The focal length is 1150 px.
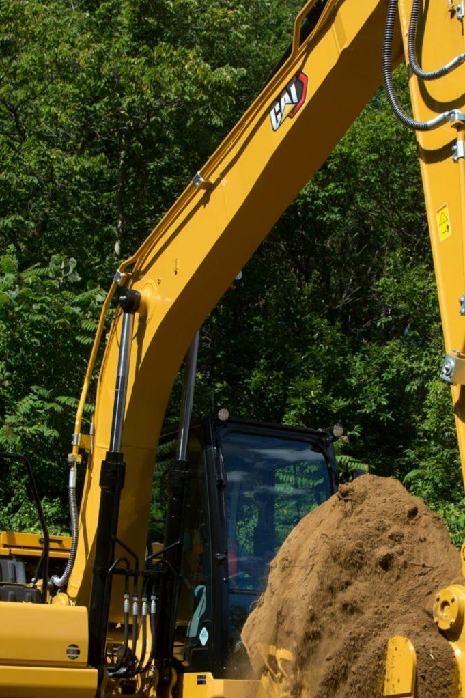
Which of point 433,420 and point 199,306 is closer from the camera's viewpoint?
point 199,306

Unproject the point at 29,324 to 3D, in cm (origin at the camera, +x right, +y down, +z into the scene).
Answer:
(-212, -25, 1217)

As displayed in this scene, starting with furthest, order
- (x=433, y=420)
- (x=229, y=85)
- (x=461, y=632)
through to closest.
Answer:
(x=229, y=85), (x=433, y=420), (x=461, y=632)

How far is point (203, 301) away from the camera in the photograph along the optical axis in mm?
6992

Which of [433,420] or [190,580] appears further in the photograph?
[433,420]

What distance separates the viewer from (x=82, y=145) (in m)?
16.4

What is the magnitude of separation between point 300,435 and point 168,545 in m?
1.21

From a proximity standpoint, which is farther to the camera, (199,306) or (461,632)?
(199,306)

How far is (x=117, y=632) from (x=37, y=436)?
15.0 ft

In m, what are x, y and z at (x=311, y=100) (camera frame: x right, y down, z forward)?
(0.41, -1.30, 6.04)

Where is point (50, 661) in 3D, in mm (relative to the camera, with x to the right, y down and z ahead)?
(-1009, 1735, 6359)

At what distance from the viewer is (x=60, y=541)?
8.44m

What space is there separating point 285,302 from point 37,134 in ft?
14.2

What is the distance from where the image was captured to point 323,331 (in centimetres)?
1633

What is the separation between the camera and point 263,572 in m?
6.98

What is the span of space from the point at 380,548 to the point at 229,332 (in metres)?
13.2

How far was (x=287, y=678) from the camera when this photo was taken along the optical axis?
4.44m

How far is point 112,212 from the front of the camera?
1635 centimetres

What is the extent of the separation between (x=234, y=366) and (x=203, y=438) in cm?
961

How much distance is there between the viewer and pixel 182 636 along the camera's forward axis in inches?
287

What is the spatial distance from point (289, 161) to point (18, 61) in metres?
11.2

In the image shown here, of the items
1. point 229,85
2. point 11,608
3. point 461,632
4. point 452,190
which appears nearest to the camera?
point 461,632

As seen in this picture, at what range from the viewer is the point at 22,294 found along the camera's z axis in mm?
12195
